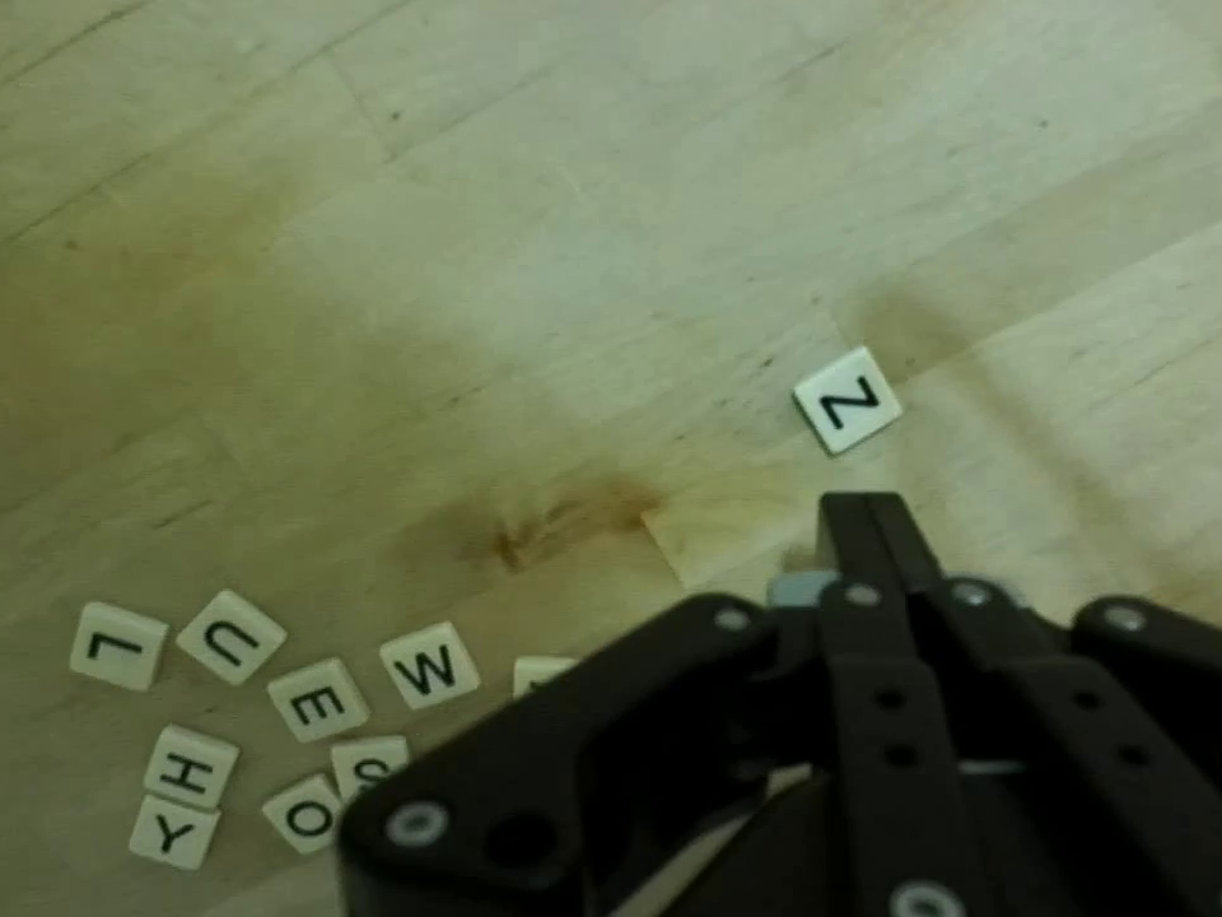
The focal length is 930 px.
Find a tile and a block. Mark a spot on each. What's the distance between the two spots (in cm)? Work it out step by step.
Tile: pixel (231, 638), depth ≈ 22.2 cm
Block: pixel (848, 399), depth ≈ 20.9 cm
Offset in the image plane ≈ 15.5 cm
Depth offset = 22.2 − 20.9 = 1.3 cm
Total distance = √(offset in the image plane² + depth offset²) = √(15.5² + 1.3²) = 15.6 cm
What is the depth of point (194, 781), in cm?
23.6
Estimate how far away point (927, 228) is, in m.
0.200
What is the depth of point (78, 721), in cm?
23.3
